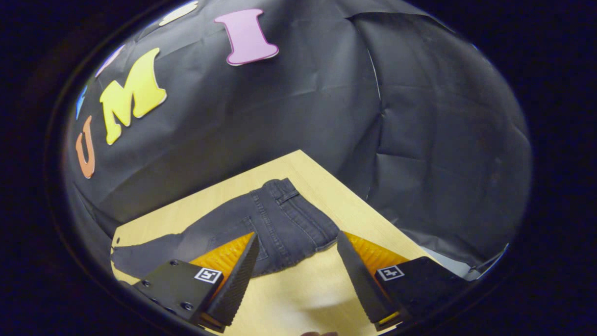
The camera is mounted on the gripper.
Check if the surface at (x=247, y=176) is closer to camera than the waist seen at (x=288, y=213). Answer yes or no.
No.
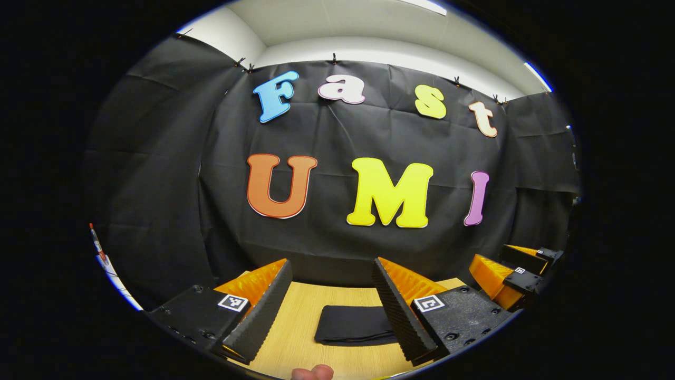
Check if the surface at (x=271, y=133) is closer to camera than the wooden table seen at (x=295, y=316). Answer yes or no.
No.
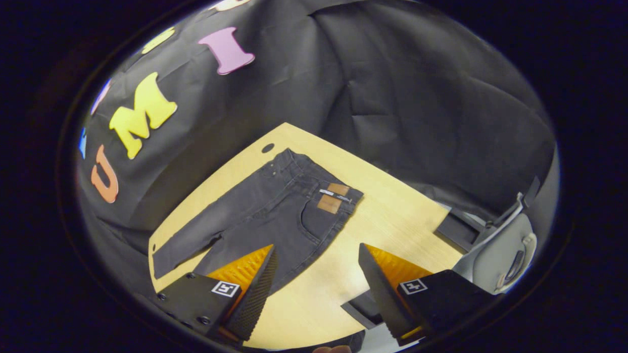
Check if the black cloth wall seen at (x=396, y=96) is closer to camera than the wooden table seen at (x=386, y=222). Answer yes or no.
No.
